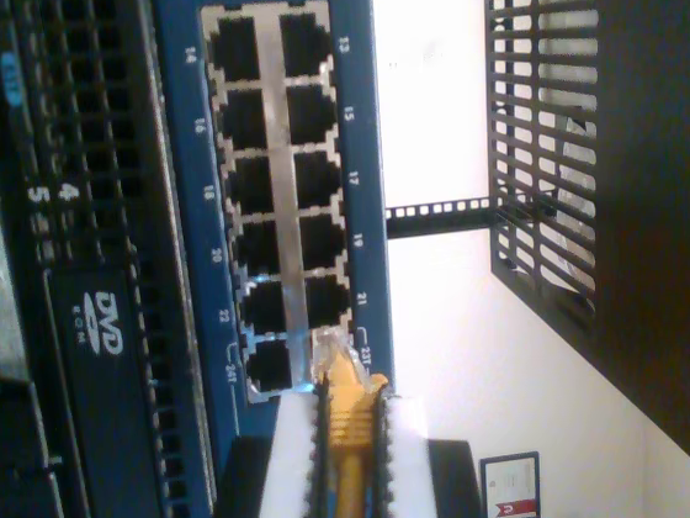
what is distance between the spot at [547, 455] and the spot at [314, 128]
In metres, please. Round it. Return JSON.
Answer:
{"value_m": 3.02}
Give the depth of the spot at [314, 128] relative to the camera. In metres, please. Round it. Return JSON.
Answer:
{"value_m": 0.16}
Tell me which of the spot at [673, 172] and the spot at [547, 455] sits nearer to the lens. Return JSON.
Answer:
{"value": "spot at [673, 172]"}
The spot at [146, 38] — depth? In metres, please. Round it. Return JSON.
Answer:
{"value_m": 0.14}
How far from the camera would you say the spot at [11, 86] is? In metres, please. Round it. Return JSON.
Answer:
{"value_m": 0.14}
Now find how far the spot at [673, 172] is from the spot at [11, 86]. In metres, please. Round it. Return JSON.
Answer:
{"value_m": 0.27}
